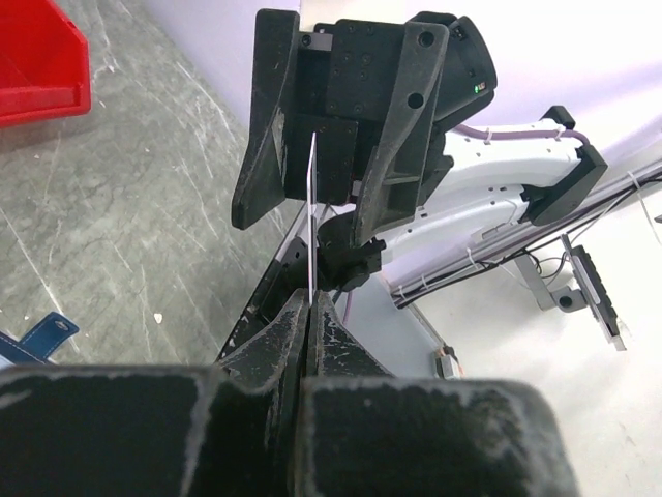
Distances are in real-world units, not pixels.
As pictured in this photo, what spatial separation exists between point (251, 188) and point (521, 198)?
415mm

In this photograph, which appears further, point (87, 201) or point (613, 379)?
point (613, 379)

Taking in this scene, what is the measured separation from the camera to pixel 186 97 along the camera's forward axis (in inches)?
24.02

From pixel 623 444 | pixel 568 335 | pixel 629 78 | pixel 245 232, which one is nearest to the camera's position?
pixel 245 232

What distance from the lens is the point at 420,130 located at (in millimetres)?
203

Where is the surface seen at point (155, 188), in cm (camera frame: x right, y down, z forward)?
(-20.1, -7.2, 46.5)

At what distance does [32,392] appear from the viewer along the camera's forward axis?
34 mm

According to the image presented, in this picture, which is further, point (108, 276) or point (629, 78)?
point (629, 78)

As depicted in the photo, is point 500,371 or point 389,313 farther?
point 500,371

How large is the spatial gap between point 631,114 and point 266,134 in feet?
2.410

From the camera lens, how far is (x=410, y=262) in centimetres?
86.0

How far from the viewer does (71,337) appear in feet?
1.022

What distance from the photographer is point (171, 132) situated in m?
0.538

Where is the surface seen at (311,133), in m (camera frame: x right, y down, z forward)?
(-0.010, -0.062, 0.212)

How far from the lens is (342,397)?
35 mm

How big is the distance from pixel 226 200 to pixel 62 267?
259mm

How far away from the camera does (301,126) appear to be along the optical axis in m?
0.212

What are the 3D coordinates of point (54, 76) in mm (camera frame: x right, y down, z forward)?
(-264, -168, 384)

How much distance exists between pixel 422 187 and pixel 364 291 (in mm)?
444

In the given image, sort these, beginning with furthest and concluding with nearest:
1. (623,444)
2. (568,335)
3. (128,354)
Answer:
(623,444), (568,335), (128,354)

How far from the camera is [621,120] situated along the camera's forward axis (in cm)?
66.9

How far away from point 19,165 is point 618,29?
2.610ft

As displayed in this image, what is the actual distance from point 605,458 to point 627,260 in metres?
0.593
